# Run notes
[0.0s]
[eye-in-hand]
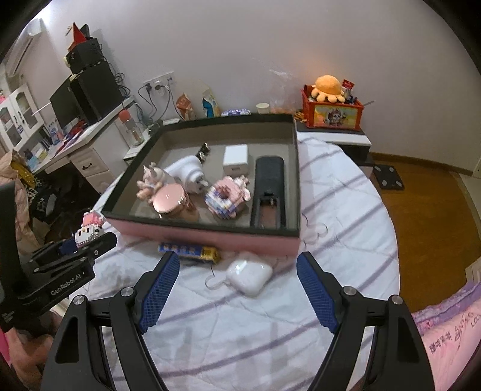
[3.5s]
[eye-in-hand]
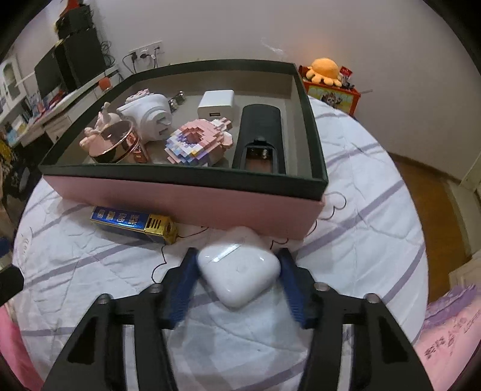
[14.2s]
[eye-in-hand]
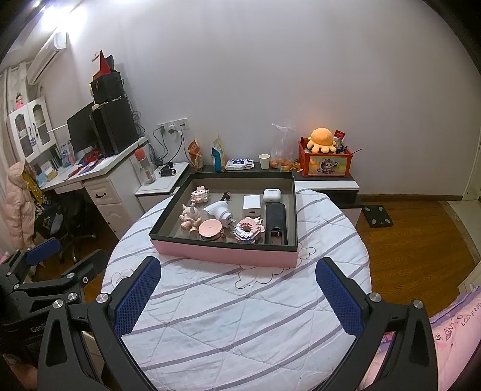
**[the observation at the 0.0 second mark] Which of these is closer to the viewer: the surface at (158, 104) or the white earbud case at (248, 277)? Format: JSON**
{"result": "white earbud case at (248, 277)"}

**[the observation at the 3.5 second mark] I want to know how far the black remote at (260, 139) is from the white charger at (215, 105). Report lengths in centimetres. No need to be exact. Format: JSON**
{"result_cm": 7}

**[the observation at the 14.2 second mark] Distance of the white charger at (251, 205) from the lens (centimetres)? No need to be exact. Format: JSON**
{"result_cm": 42}

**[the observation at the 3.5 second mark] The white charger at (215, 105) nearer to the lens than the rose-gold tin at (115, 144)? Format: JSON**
{"result": false}

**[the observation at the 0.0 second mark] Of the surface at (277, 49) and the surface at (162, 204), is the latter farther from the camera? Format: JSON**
{"result": false}

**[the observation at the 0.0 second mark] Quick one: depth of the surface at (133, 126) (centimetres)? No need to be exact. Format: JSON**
{"result_cm": 96}

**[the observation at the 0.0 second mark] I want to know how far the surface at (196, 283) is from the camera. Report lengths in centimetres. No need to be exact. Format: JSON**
{"result_cm": 20}

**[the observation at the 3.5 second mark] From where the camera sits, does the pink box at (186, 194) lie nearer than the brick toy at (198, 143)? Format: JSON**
{"result": true}

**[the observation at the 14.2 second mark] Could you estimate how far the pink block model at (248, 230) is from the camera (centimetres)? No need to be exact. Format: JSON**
{"result_cm": 37}

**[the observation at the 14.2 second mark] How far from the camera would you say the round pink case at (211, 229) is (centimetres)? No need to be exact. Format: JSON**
{"result_cm": 33}

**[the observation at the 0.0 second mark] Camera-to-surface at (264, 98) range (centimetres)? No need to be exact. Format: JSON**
{"result_cm": 100}

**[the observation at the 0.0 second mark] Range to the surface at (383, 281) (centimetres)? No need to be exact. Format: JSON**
{"result_cm": 15}

